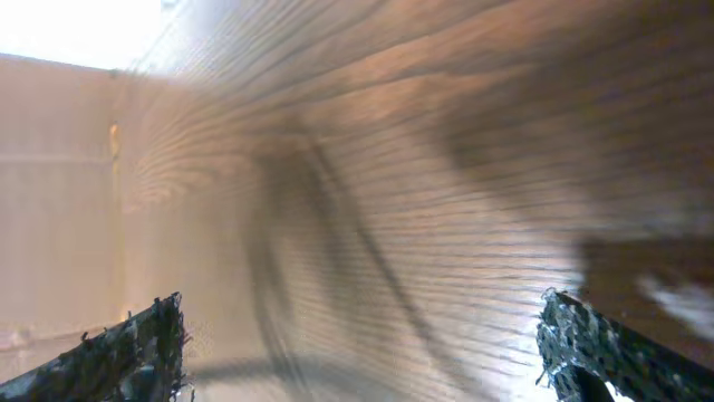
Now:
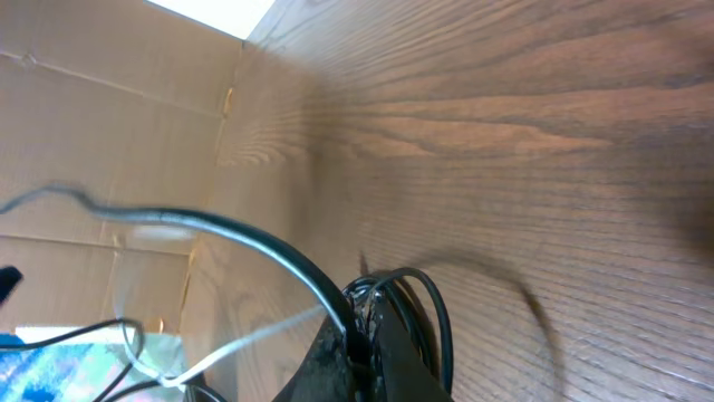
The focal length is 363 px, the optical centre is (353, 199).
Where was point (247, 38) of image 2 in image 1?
[114, 68]
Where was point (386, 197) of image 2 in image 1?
[297, 202]
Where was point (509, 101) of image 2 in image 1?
[398, 51]
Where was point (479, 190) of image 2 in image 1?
[394, 166]
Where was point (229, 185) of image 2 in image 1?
[139, 233]
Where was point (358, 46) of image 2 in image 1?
[224, 39]
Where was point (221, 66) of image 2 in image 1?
[94, 104]
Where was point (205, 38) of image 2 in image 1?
[64, 77]
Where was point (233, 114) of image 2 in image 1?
[123, 153]
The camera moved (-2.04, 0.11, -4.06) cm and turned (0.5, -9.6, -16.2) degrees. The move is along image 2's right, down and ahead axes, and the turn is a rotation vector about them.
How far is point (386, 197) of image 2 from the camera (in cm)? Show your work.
Match in image 1: (297, 202)
Lens distortion: small
Corrected for the turn = (297, 202) rotated by (-0.5, 9.6, 16.2) degrees = (358, 198)
Shift in x = 358 - 386 = -28 px
Pixels from centre = 358 - 353 = 5 px
Depth = (focal length * move right - pixels from centre * move ahead) / shift = (363 * (-2.04) - 5 * (-4.06)) / (-28) = (-740.52 - (-20.3)) / (-28) = -720.22 / (-28) = 25.7 cm
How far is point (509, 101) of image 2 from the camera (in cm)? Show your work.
Match in image 1: (398, 51)
Lens distortion: small
Corrected for the turn = (398, 51) rotated by (-0.5, 9.6, 16.2) degrees = (502, 76)
Shift in y = 76 - 101 = -25 px
Pixels from centre = 76 - 199 = -123 px
Depth = (focal length * move down - pixels from centre * move ahead) / shift = (363 * 0.11 - (-123) * (-4.06)) / (-25) = (39.93 - 499.38) / (-25) = -459.45 / (-25) = 18.4 cm
